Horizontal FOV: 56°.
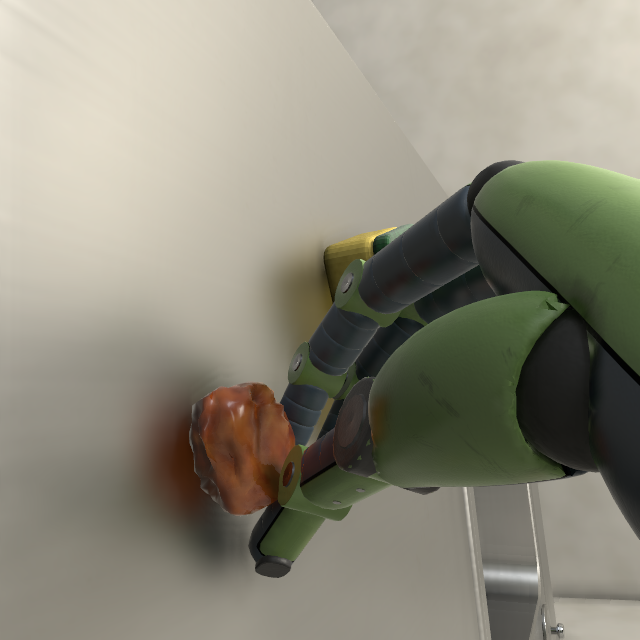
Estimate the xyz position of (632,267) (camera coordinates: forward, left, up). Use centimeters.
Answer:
(7.4, -3.8, 0.6)

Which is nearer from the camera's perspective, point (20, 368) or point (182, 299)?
point (20, 368)

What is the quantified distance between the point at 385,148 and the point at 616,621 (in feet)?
3.52

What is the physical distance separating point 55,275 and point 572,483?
4.315 feet

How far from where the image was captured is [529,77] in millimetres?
1378

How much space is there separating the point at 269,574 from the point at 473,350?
0.12m

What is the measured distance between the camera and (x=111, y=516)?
0.439 ft

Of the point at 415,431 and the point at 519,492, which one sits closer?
the point at 415,431

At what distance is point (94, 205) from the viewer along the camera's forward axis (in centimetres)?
14.2

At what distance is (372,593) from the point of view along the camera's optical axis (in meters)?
0.27

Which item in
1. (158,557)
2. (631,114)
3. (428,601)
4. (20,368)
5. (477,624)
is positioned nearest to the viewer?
(20,368)

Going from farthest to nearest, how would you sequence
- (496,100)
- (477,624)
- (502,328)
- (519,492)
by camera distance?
(496,100), (519,492), (477,624), (502,328)

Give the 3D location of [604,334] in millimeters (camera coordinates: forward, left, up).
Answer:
(71, -34, -2)

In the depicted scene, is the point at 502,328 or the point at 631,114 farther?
the point at 631,114

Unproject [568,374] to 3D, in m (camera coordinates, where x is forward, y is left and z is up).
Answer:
(0.075, -0.031, -0.007)

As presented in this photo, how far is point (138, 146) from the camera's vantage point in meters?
0.16

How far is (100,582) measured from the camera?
128 mm

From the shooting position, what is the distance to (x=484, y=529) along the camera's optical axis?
3.087 ft

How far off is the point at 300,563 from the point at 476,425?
149mm

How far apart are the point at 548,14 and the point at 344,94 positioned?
50.87 inches

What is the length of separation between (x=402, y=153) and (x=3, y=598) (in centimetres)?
40.3

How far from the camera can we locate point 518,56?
139.3 centimetres

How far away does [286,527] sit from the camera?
16.4cm
